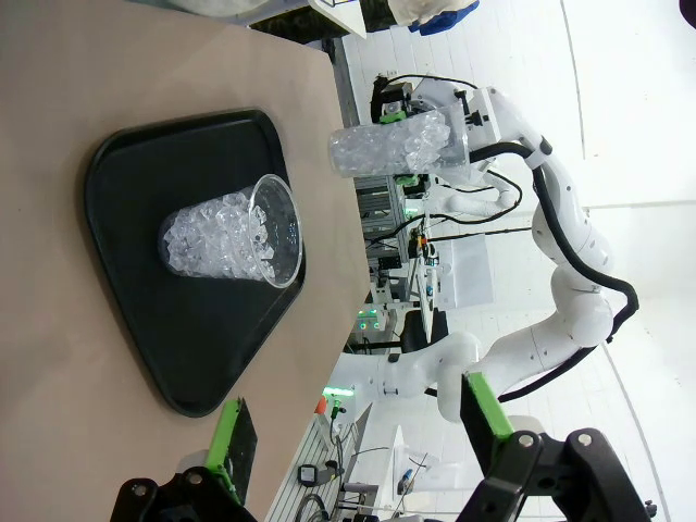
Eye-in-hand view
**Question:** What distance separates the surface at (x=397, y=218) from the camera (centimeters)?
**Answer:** approx. 240.9 cm

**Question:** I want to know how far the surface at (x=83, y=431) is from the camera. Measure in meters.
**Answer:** approx. 0.223 m

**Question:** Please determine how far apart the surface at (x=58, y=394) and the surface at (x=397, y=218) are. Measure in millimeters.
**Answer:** approx. 2300 mm

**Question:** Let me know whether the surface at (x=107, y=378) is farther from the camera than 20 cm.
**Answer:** yes

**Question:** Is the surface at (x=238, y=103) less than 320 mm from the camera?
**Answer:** no

